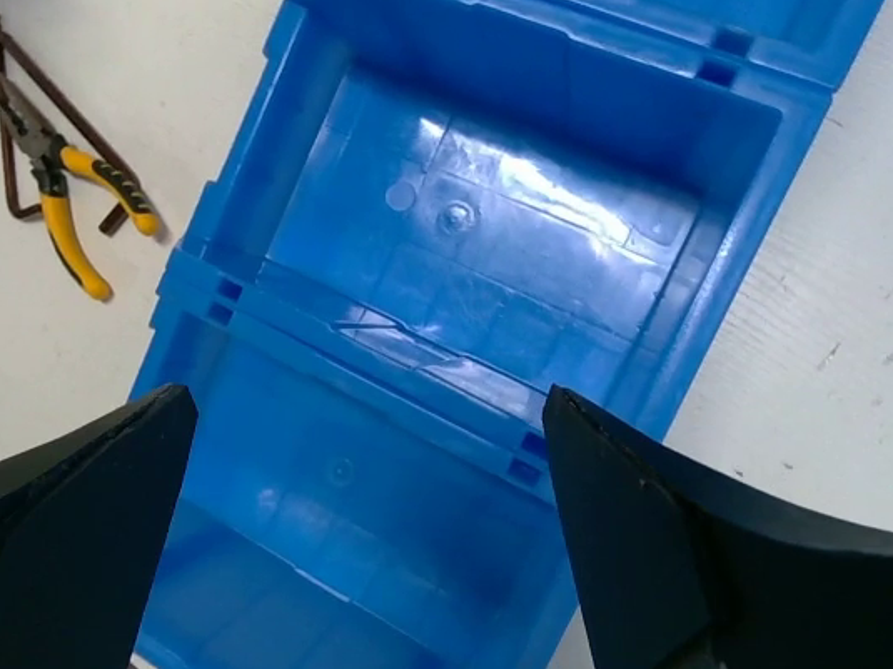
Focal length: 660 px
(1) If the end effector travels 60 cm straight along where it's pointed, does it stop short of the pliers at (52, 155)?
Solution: No
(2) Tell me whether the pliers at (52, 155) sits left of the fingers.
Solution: Yes
